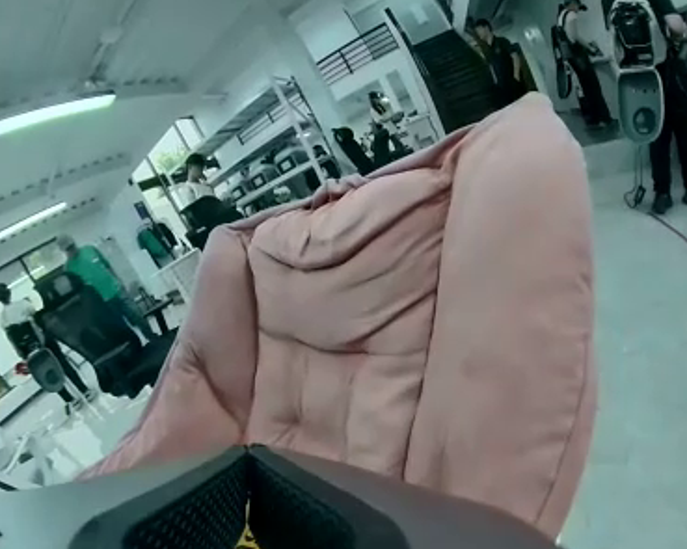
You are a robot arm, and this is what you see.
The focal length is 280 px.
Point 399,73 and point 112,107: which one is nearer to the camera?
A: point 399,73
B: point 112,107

B

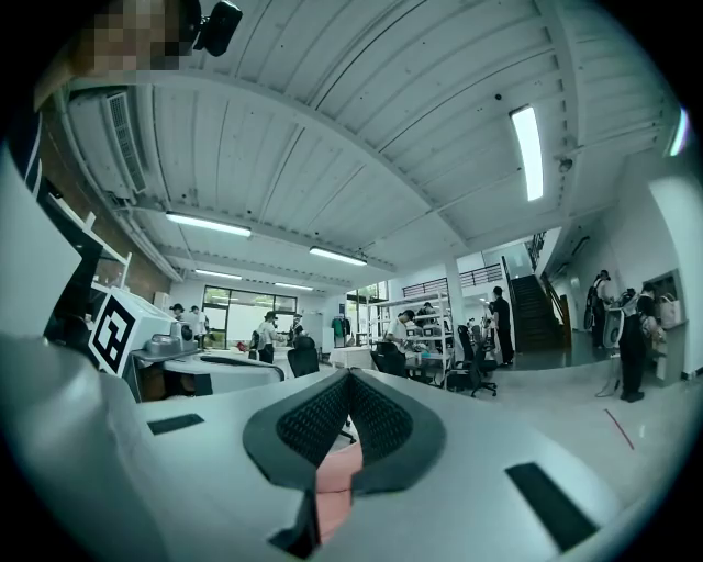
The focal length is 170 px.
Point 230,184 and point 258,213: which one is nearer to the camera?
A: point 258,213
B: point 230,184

B

